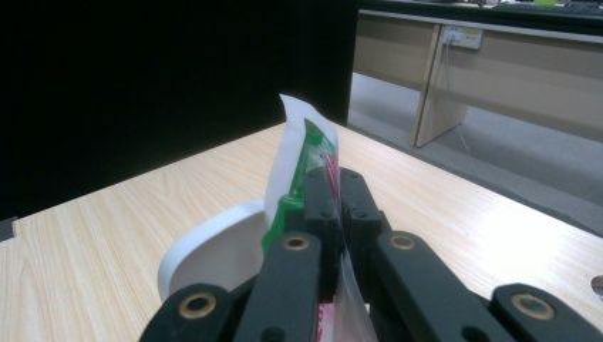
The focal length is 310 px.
Along the camera's viewing axis, the spot at (430, 80) is 5.3 ft out.
Of the spot at (512, 271) and the spot at (349, 19), the shallower in depth is the spot at (512, 271).
Of the spot at (19, 188) and the spot at (525, 124), the more distant from the viewpoint is the spot at (525, 124).
Along the camera's viewing axis, the spot at (158, 200) is 1.4 ft out.
